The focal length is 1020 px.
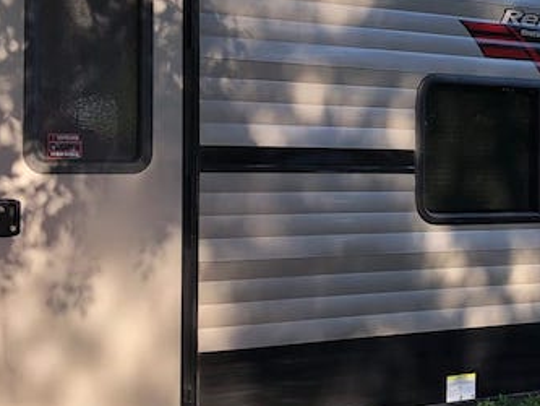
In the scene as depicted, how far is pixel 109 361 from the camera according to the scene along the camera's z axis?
12.1ft

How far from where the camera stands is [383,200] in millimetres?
4220

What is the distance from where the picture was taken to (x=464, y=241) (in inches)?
173

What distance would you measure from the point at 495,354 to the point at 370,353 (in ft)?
2.15

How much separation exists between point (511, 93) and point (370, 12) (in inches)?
31.9

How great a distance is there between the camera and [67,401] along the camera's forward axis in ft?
11.8

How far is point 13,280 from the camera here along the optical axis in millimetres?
3529

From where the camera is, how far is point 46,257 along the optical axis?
3.58 m

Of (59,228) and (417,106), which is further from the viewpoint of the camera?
(417,106)

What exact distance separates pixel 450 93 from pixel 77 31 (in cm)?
163

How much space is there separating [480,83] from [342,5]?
75 centimetres

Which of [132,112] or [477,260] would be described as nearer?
[132,112]

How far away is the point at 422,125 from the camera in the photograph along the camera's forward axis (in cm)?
429

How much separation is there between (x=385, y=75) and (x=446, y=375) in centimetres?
131

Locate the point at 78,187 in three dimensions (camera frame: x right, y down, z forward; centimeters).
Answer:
(-66, -6, 364)

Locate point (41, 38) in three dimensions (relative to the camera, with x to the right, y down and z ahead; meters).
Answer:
(-0.78, -0.57, 3.60)

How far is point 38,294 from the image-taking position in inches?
140

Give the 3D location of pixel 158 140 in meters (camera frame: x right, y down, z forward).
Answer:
(-0.40, -0.23, 3.75)

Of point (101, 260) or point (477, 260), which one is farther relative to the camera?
point (477, 260)

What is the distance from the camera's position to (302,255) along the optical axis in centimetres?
404

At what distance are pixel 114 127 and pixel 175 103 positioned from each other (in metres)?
0.24
